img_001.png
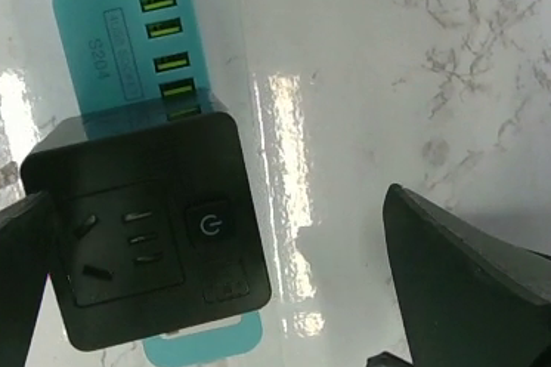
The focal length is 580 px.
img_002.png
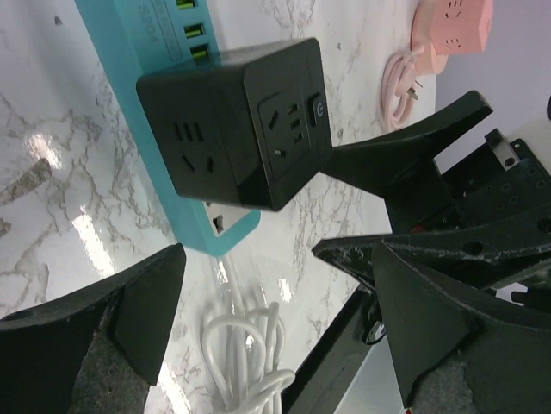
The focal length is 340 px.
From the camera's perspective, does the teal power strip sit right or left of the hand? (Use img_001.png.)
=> Left.
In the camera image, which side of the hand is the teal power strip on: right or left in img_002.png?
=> Left.
